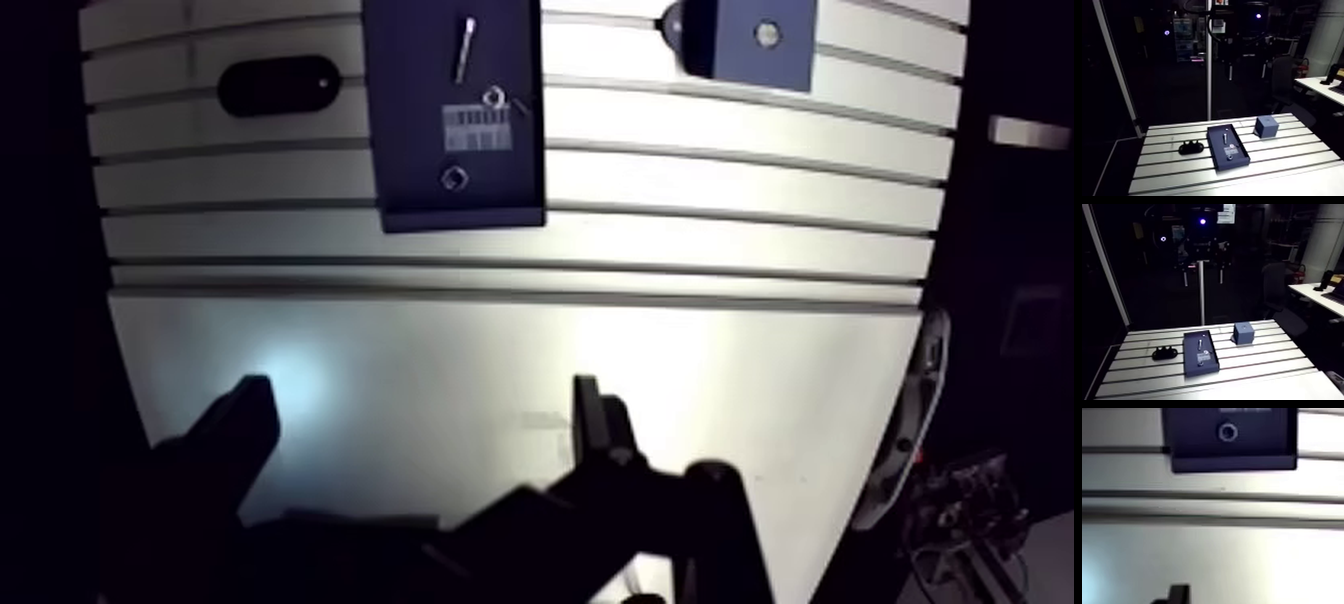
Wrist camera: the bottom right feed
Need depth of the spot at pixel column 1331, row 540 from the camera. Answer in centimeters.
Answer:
51.3 cm
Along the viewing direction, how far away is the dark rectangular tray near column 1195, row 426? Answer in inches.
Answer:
18.5 in
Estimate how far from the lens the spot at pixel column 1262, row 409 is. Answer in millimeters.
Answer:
463 mm
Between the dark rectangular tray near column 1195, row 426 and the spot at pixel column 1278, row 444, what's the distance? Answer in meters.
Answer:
0.086 m
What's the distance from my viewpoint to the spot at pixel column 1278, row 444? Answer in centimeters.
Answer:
47.5 cm
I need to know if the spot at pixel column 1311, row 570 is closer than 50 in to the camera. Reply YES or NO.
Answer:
YES
